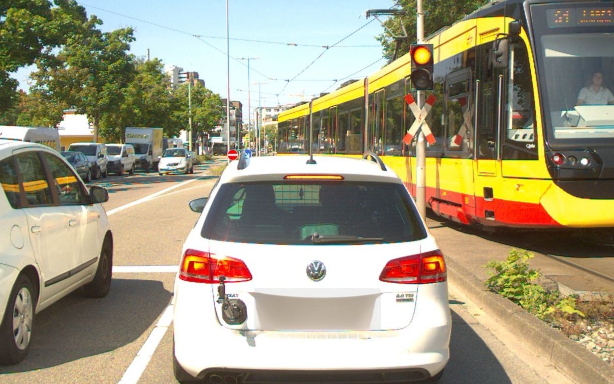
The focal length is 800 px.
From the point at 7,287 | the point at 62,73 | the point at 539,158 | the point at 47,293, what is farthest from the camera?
the point at 62,73

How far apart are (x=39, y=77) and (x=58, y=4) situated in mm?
10945

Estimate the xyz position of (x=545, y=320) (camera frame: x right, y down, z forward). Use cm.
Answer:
(194, 99, 665)

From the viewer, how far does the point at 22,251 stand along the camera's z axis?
5.62 meters

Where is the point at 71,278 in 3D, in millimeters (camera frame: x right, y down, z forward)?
(-1992, 692, 6818)

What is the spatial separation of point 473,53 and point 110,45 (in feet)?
156

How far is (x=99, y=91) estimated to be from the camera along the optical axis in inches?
2145

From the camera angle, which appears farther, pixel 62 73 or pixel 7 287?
pixel 62 73

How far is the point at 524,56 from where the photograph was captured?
11.6 metres

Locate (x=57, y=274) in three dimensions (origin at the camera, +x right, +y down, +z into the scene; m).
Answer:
(-2.00, 0.62, 6.45)

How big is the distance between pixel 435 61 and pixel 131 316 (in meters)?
8.82

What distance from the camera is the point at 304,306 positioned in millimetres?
4474

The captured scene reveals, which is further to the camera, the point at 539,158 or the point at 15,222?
the point at 539,158

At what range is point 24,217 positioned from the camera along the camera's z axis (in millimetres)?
5791

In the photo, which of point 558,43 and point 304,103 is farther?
point 304,103

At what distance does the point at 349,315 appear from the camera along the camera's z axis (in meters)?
4.70

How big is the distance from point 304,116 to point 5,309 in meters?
30.0

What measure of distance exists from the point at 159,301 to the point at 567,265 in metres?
4.66

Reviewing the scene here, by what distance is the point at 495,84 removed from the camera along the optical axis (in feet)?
43.1

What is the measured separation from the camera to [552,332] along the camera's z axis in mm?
6284

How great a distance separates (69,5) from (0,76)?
462 cm

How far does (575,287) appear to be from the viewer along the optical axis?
26.1 feet

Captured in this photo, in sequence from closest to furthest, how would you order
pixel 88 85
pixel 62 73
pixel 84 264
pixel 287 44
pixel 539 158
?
pixel 84 264 < pixel 539 158 < pixel 287 44 < pixel 62 73 < pixel 88 85
